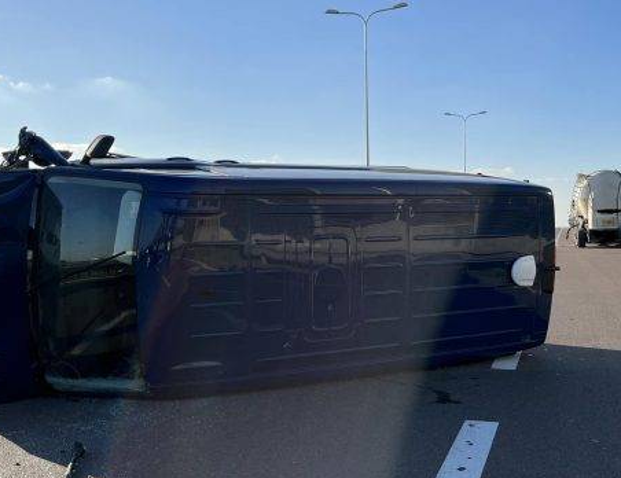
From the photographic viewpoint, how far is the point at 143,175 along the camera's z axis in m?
4.67

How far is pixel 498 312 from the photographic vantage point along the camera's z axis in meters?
6.25

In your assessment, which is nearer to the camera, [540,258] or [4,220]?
[4,220]

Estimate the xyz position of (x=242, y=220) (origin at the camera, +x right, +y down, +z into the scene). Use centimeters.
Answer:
(-45, -12, 483)

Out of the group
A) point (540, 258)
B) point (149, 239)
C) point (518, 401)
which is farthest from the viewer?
point (540, 258)

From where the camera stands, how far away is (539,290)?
6.57 metres

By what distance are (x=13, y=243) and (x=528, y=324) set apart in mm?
4306

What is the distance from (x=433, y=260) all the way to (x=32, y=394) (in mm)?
3070

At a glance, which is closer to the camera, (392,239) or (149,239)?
(149,239)

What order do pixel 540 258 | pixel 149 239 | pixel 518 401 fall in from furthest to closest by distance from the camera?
pixel 540 258 > pixel 518 401 > pixel 149 239

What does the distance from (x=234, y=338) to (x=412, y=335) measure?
1.56 metres

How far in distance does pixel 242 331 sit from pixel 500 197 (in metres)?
2.65

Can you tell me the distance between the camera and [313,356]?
17.4 feet

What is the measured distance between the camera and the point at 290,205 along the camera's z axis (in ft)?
16.6

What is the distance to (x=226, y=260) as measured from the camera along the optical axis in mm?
4776

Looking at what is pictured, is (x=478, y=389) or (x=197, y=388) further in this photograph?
(x=478, y=389)

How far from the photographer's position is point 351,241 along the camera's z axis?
17.5ft

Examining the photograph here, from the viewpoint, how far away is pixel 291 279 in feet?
16.6

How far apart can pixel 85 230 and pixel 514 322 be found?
369cm

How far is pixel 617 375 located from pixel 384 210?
2536 mm

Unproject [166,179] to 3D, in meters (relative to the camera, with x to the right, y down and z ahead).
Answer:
(-0.91, -0.38, 4.63)

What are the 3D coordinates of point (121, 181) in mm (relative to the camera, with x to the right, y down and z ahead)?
(-1226, -370, 4760)

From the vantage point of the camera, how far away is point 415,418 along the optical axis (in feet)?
16.4
